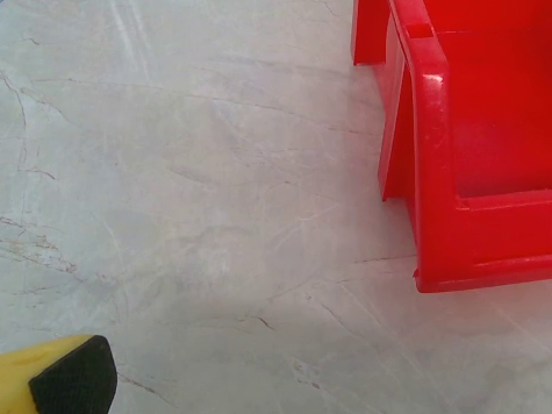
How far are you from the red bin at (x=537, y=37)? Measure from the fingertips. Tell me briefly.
About 0.234 m from the red bin.
